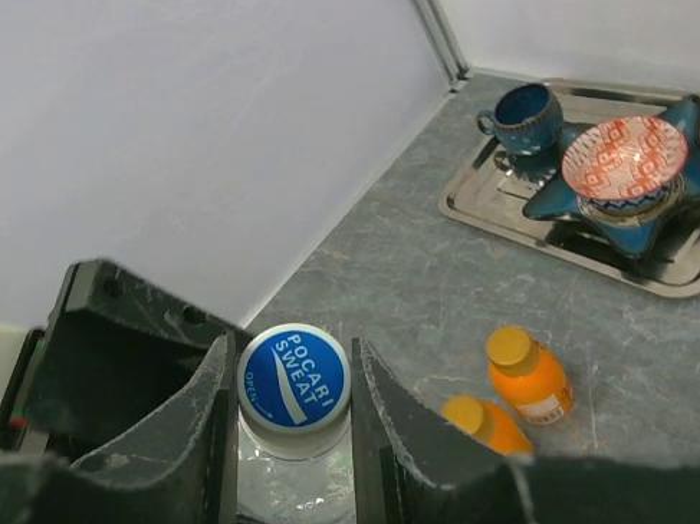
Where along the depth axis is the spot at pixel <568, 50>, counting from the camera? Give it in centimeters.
It's 79.6cm away.

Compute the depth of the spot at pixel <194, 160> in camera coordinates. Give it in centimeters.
The depth is 78.1cm.

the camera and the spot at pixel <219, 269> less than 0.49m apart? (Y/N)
N

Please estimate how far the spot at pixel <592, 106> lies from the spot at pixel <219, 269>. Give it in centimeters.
Roughly 57.7cm.

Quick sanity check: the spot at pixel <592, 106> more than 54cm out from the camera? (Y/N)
Y

